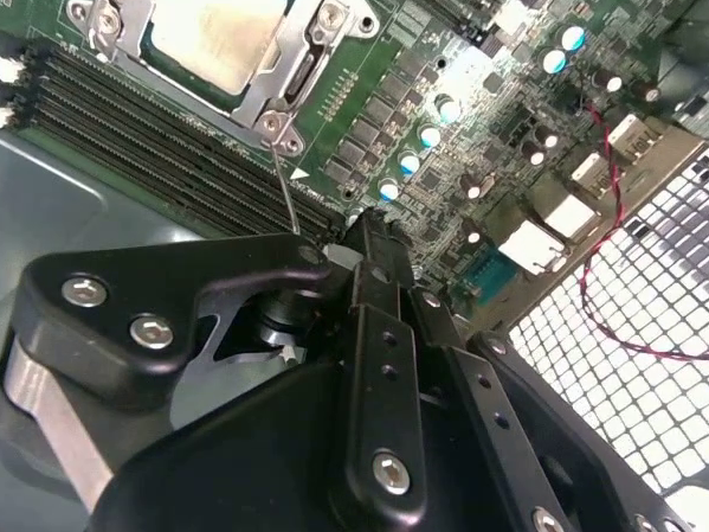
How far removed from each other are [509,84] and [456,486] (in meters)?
0.161

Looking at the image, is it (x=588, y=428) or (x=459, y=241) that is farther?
(x=459, y=241)

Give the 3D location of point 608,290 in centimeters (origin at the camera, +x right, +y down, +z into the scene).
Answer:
(9.0, 0.9, 16.7)

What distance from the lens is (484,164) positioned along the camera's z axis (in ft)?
0.668

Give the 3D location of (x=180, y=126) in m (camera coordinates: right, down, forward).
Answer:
(-0.073, -0.059, 0.196)

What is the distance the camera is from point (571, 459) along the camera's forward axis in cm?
9.3

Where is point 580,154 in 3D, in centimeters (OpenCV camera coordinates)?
(9.2, -4.5, 19.2)

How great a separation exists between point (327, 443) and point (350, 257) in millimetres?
68

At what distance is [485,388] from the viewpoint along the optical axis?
9.1cm

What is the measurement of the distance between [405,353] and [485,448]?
22mm

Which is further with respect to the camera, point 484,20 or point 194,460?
point 484,20

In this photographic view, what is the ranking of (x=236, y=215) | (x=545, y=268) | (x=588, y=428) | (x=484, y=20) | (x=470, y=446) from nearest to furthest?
(x=470, y=446)
(x=588, y=428)
(x=484, y=20)
(x=545, y=268)
(x=236, y=215)

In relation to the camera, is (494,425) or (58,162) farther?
(58,162)

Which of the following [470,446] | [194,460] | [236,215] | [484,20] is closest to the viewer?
[194,460]

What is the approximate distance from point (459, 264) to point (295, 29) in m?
0.127

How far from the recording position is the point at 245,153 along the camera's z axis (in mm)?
202

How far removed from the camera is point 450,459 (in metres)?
0.079

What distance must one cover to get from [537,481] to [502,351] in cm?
4.6

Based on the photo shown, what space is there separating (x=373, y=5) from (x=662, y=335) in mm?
148

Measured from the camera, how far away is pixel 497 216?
0.208 meters

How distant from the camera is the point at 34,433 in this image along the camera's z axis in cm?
7.3

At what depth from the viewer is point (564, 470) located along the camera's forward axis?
0.307ft

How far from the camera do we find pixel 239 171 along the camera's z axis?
0.206 meters
